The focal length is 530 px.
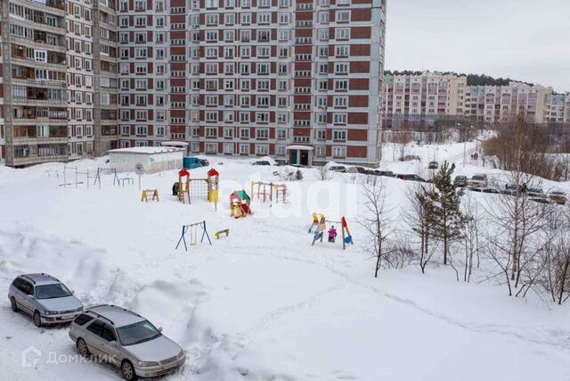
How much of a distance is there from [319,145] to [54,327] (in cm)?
5315

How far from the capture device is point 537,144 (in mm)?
57688

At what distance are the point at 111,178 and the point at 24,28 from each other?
891 inches

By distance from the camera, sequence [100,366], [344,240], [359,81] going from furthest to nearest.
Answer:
[359,81] → [344,240] → [100,366]

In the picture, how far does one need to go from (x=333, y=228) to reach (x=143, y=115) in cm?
5520

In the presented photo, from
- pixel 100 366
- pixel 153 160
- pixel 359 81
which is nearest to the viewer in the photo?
pixel 100 366

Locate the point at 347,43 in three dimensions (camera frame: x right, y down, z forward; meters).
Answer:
(7.67, -17.96, 64.25)

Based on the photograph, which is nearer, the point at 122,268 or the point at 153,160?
the point at 122,268

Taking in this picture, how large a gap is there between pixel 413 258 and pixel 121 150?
120 feet

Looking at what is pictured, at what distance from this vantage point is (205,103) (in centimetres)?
7206

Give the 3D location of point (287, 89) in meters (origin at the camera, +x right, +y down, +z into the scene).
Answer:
(0.29, -13.18, 68.88)

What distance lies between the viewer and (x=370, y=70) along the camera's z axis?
63.8 meters

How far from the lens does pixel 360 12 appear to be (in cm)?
6344

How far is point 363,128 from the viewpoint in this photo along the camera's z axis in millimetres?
64938

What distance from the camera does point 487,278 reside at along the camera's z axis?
20859 mm

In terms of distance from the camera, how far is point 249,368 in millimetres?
13945

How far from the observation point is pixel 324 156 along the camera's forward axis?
67438mm

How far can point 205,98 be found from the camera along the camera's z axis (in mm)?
71938

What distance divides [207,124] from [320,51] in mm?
18336

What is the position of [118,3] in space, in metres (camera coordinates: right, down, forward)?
(-23.47, -26.28, 73.88)

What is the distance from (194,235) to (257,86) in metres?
46.5

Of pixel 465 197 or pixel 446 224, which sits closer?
pixel 446 224

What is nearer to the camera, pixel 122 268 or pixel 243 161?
pixel 122 268
